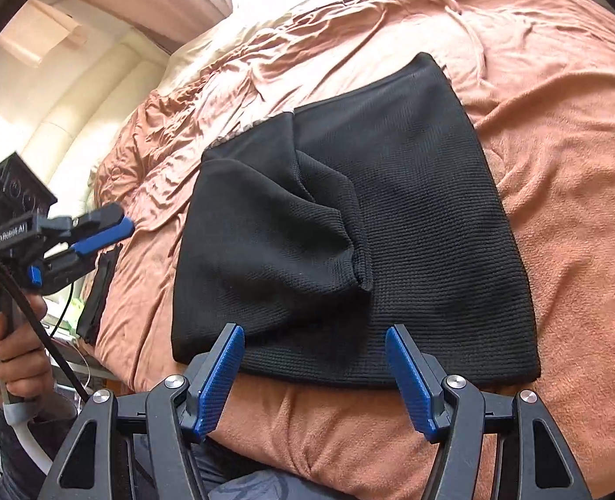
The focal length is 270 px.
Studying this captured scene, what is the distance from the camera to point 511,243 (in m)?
0.137

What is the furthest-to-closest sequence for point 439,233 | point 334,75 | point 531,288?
point 334,75
point 439,233
point 531,288

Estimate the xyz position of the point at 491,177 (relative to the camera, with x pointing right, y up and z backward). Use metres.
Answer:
(0.131, 0.053, -0.162)

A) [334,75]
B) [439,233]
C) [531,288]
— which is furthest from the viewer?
[334,75]

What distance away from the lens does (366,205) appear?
0.214 metres

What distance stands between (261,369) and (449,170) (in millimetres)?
209

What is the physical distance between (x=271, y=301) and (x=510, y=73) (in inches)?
12.57

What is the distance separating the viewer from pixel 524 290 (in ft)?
0.399

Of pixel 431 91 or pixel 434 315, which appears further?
pixel 431 91

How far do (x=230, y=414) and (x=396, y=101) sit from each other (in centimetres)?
33.5

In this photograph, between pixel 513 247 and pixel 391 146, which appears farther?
pixel 391 146

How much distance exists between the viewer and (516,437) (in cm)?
4.6

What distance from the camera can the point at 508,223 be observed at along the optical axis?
14.4cm

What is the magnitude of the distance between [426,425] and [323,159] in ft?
0.794

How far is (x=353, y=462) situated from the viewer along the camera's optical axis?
5.58 inches

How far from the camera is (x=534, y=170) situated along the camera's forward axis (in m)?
0.149

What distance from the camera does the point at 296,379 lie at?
0.183 m

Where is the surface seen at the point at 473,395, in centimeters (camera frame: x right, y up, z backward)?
(4.9, -4.3, -6.3)

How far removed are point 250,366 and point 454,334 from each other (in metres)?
0.152

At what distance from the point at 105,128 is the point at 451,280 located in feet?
5.236

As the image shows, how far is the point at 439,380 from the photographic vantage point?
0.246 ft

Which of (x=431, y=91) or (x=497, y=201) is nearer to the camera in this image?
(x=497, y=201)

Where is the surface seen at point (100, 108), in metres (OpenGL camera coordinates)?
(-1.136, 0.779, -1.043)
